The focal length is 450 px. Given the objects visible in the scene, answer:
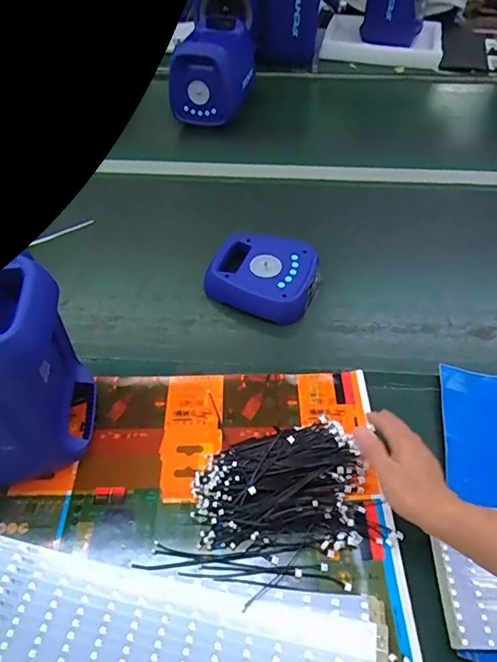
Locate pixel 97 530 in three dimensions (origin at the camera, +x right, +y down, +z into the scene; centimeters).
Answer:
(-16.9, 22.3, 49.9)

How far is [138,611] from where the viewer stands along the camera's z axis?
0.44 m

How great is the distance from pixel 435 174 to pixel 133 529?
2.845 feet

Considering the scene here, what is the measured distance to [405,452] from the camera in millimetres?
456

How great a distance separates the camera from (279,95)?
4.219 ft

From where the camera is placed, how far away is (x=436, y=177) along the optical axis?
928mm

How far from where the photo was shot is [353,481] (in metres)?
0.52

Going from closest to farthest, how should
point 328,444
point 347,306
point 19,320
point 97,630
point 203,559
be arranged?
point 19,320
point 97,630
point 203,559
point 328,444
point 347,306

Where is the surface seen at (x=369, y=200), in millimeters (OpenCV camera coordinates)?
(242, -261, 892)

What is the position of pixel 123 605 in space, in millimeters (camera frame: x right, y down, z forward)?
(-124, 272, 442)

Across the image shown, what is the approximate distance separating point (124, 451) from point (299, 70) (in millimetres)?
1135

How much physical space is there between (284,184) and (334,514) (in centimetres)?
64.0

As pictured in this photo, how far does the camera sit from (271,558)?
0.48 m

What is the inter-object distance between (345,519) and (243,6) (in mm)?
1134

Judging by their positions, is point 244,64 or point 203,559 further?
point 244,64

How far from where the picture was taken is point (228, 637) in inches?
16.75

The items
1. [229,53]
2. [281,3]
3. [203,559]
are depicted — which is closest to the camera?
[203,559]

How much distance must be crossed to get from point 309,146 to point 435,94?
1.248 ft

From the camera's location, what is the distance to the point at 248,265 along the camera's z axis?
71.4 centimetres

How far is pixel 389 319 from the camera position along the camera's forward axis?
702 mm

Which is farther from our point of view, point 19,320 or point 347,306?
point 347,306

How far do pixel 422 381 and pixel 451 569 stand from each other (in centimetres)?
24.0

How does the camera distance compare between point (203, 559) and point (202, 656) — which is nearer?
point (202, 656)
